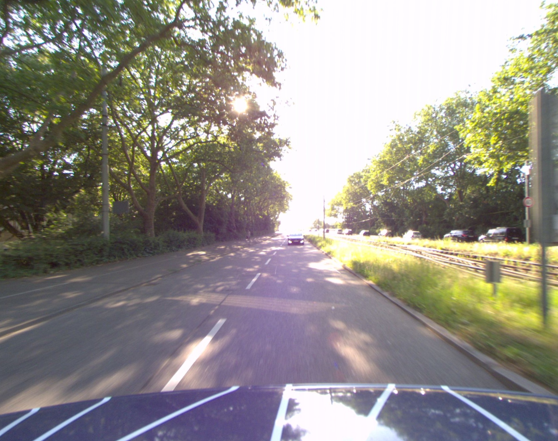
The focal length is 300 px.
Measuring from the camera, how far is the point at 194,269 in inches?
567

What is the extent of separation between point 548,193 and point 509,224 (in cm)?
3792

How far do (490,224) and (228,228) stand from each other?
36449 mm

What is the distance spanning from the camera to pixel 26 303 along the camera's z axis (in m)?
7.71

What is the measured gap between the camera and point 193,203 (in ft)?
123

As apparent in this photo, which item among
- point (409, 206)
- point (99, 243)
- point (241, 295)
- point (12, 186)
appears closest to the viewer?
point (241, 295)

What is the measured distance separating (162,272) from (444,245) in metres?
19.9

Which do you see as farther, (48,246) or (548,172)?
(48,246)

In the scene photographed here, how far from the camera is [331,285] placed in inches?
355

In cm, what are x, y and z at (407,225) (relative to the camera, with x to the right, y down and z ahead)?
(2474, 113, 5724)

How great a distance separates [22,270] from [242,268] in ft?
26.6

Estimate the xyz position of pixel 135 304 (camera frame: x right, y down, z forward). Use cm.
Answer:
(-364, 214, 774)

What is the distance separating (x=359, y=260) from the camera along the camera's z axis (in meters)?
13.2

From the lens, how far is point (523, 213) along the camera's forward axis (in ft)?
97.8

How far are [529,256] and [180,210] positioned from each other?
3149 centimetres

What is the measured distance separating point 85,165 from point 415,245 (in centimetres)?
2816

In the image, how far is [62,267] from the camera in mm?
12786

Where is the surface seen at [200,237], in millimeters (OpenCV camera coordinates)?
(-7575, 1704, 29736)

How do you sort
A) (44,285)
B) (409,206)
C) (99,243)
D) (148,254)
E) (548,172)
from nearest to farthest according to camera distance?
(548,172)
(44,285)
(99,243)
(148,254)
(409,206)

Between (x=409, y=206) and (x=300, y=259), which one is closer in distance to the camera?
(x=300, y=259)

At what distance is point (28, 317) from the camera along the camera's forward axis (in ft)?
21.2

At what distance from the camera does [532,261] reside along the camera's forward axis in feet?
44.2

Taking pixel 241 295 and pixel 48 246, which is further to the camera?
pixel 48 246
